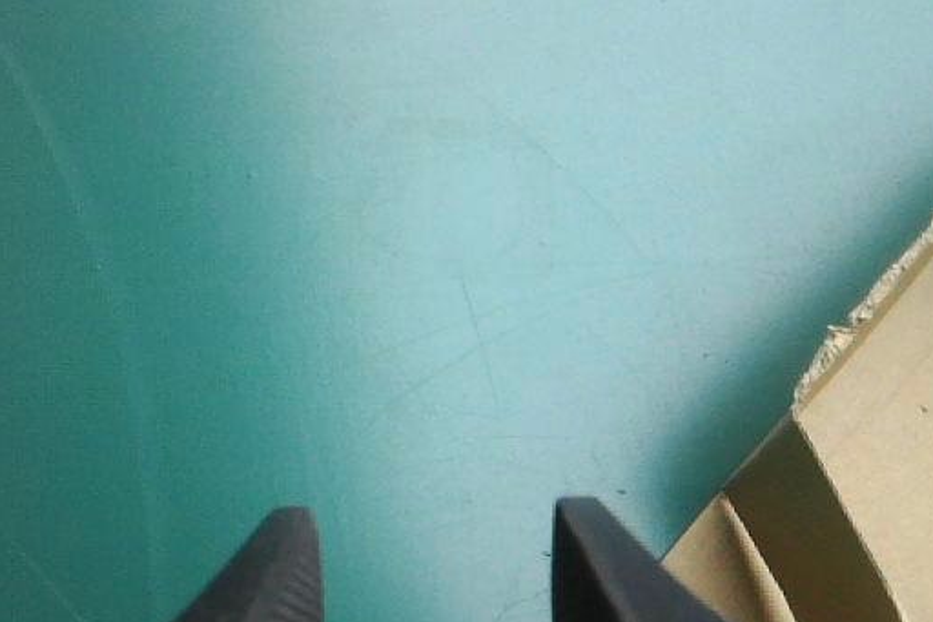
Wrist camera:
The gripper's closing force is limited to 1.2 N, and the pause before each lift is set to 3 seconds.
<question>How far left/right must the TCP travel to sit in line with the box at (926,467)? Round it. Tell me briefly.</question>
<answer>About 22 centimeters to the right, I think.</answer>
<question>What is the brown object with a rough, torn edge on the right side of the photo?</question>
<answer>It appears to be part of a cardboard box.</answer>
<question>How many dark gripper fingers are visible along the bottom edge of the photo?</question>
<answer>Two dark gripper fingers are visible.</answer>
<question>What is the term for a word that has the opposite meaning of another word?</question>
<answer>Such a word is called an antonym.</answer>
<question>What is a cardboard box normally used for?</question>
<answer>Storing or transporting items</answer>
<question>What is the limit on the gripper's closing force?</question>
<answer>The gripper's closing force is limited to 1.2 N.</answer>
